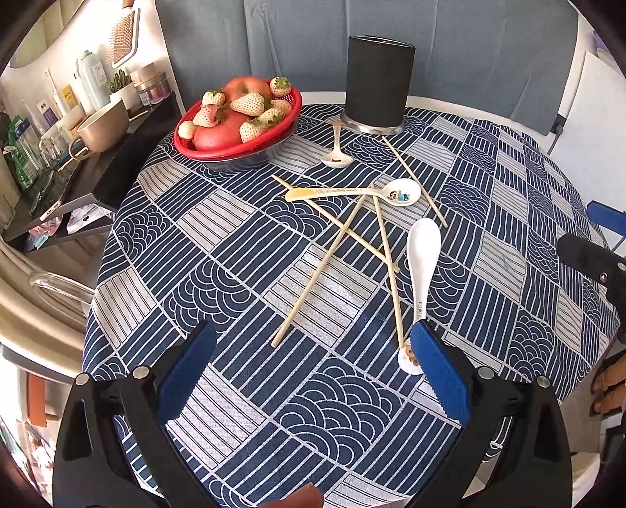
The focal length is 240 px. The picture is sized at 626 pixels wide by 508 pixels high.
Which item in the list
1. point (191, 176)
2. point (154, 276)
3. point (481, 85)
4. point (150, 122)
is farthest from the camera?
point (481, 85)

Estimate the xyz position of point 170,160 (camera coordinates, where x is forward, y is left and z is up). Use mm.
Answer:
(335, 240, 160)

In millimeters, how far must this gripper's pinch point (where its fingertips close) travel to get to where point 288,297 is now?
79

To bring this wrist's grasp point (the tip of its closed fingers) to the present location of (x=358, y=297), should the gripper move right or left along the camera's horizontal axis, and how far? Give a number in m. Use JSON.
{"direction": "right", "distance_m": 0.041}

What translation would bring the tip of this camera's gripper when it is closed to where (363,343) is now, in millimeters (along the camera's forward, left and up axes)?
(52, -42, -38)

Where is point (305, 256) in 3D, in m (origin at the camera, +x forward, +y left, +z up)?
(0.229, 0.006, -0.002)

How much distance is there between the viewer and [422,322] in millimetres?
103

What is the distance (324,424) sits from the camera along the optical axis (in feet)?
0.484

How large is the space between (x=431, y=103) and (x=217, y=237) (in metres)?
0.582

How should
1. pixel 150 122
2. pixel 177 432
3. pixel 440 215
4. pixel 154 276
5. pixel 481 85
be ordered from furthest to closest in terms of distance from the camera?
1. pixel 481 85
2. pixel 150 122
3. pixel 440 215
4. pixel 154 276
5. pixel 177 432

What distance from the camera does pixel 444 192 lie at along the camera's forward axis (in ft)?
0.917

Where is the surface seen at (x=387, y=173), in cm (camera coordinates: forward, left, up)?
(29.7, -10.1, 10.7)

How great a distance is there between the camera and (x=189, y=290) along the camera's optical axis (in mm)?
210

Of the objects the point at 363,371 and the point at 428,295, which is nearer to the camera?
the point at 363,371

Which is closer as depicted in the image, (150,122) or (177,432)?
(177,432)

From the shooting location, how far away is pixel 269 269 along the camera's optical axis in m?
0.222

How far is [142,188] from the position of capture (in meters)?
0.286

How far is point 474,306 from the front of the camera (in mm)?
193

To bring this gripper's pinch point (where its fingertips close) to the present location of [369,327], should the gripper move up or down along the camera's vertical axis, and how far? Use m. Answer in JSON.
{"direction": "down", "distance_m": 0.026}

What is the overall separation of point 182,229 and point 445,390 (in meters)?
0.282

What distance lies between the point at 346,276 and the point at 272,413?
134 millimetres

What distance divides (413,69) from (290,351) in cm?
60.8

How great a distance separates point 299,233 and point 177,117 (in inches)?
18.55

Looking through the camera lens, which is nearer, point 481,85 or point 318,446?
point 318,446

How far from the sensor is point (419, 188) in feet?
0.827

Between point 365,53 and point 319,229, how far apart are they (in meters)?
0.276

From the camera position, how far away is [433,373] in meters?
0.082
